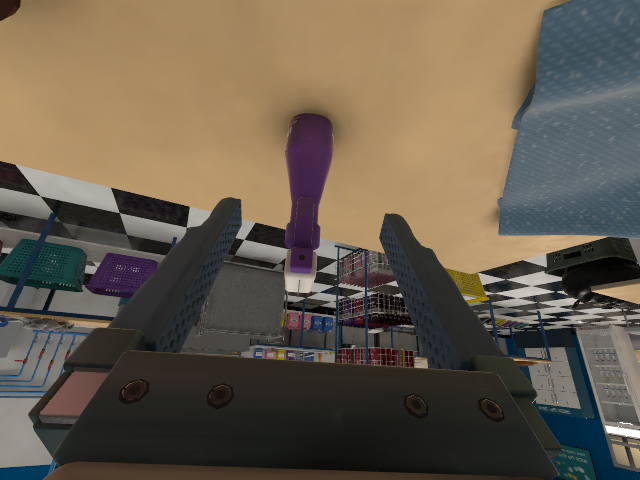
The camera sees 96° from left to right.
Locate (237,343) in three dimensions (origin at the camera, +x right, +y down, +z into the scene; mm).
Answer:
(-1278, 1604, 4493)

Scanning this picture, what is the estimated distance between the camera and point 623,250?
5.613 feet

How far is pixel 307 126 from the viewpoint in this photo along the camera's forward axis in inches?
11.62

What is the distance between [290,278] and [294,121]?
174mm

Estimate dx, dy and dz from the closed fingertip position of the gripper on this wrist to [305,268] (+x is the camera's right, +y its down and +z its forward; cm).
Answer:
(-0.6, 3.2, 3.7)

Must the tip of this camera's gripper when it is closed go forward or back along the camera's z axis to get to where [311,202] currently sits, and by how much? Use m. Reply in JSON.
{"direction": "forward", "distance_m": 0.073}

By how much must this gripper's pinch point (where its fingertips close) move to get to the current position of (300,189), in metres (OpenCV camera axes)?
(-0.015, -0.037, 0.112)

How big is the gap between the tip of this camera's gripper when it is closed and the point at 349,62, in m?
0.17

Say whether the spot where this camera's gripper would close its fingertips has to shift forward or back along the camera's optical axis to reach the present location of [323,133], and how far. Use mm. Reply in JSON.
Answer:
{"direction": "forward", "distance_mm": 128}

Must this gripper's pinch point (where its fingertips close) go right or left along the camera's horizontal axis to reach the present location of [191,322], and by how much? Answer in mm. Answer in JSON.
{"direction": "left", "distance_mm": 40}

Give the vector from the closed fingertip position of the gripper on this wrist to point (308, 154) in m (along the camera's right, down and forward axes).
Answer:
(-0.007, -0.072, 0.117)

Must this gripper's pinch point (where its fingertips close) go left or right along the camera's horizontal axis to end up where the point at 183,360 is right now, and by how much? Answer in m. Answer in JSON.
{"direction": "left", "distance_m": 0.023}

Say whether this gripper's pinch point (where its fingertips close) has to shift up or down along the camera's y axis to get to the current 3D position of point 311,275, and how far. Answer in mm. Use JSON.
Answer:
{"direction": "down", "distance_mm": 39}

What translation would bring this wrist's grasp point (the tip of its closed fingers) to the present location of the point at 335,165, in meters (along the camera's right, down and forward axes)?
(0.025, -0.087, 0.217)

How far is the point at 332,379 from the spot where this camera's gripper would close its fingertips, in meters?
0.12

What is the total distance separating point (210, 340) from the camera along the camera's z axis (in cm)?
434.3

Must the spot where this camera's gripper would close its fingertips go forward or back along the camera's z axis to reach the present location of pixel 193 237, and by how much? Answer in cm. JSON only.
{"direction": "back", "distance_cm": 4.9}

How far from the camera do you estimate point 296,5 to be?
215mm
